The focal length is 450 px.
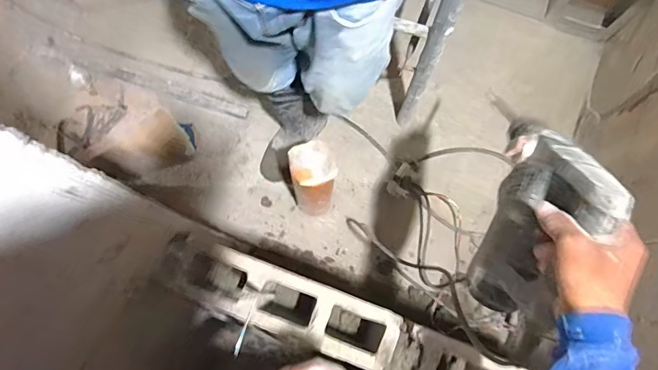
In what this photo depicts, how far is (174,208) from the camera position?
4.740 ft

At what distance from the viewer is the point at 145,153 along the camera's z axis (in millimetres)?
1393

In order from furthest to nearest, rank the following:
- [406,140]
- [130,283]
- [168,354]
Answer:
[406,140] → [168,354] → [130,283]

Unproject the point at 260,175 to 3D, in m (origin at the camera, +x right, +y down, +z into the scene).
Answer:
(-0.220, -0.028, 1.418)

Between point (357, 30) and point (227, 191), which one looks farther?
point (227, 191)

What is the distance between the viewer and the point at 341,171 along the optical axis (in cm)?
140.9

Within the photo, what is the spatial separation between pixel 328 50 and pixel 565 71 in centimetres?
107.9

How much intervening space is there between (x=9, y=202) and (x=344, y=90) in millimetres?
577

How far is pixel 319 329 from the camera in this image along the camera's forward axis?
0.693 meters

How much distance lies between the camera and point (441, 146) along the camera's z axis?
56.57 inches

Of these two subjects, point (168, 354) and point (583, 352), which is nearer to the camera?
point (583, 352)

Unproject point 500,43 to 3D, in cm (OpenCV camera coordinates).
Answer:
(53.1, -43.9, 141.0)

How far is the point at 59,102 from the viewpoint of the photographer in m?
1.579

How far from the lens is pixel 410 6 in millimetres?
1495

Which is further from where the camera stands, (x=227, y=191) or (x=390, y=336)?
(x=227, y=191)

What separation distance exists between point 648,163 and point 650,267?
0.821 feet

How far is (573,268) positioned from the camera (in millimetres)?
394

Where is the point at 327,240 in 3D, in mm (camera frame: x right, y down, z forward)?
(-6, 172, 1362)

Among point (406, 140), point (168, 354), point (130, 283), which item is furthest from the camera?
point (406, 140)

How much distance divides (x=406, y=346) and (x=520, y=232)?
0.286 metres

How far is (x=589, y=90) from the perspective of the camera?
1459mm

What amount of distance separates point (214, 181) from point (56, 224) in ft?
3.339

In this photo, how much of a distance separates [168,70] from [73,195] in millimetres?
1148
